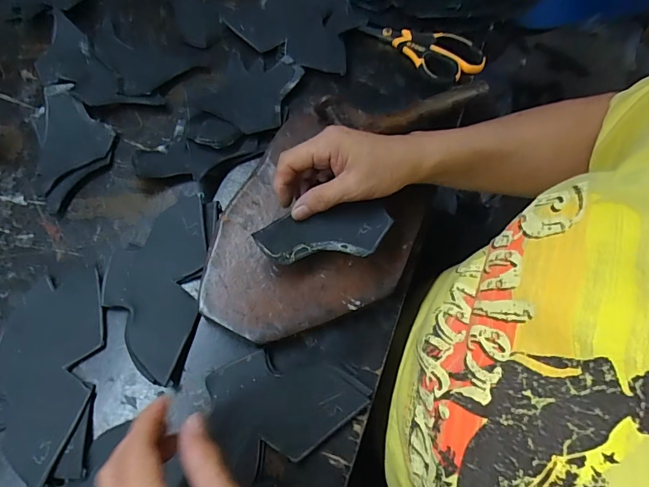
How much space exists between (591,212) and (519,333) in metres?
0.077

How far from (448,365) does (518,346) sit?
60 mm

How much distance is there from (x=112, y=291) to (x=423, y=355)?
0.274 meters

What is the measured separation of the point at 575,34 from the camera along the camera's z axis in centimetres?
144.1

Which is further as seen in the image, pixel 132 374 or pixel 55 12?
pixel 55 12

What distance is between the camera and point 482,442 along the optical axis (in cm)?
23.3

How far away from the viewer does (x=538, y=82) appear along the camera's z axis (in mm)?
1449

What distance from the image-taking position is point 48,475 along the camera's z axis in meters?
0.305

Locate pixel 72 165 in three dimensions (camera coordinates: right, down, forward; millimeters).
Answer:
(-274, -85, 435)

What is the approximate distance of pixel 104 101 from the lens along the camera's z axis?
0.464 meters

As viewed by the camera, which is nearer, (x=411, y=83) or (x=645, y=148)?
(x=645, y=148)

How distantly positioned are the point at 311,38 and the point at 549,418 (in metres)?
0.456

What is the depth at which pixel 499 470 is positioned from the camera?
0.716 ft

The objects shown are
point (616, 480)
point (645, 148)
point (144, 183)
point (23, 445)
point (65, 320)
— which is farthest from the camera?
point (144, 183)

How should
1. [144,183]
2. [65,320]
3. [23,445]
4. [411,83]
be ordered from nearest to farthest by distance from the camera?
[23,445] < [65,320] < [144,183] < [411,83]

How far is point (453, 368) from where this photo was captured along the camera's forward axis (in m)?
0.295

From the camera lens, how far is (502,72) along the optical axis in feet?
4.654

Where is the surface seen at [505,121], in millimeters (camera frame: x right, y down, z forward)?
(160, -109, 394)

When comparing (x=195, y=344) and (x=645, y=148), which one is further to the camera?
(x=195, y=344)

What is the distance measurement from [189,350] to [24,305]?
0.161 m

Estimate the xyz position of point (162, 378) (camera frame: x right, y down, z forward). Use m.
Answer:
(-0.137, 0.113, 0.345)

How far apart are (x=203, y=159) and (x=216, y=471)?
0.294 meters

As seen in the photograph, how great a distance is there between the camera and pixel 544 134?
1.237 feet
